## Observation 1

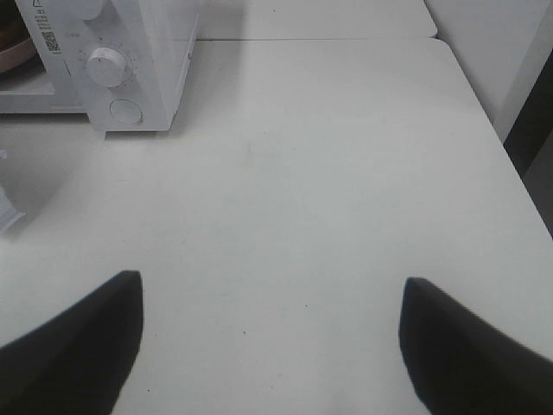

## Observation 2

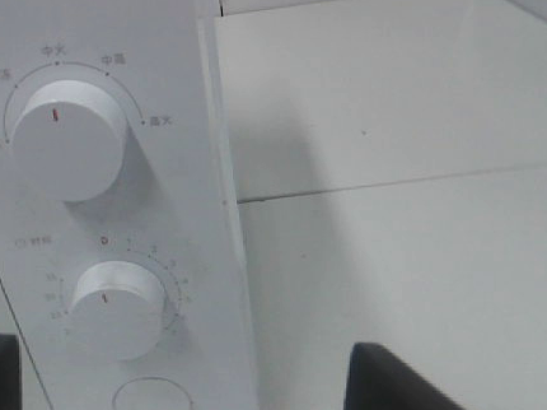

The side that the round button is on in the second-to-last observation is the left.
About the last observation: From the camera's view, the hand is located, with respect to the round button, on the right.
